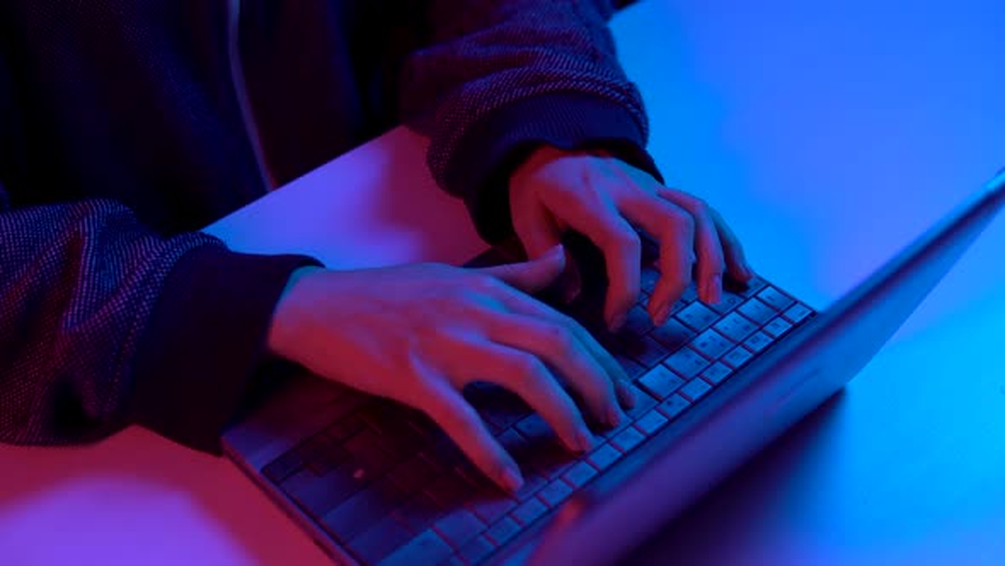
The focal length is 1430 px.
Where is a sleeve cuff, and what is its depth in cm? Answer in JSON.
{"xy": [527, 135], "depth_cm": 75.1}
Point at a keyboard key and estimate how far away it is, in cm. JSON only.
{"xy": [363, 510], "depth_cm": 61.6}
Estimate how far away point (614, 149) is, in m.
0.77
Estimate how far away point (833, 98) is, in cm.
84.9
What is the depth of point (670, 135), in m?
0.82
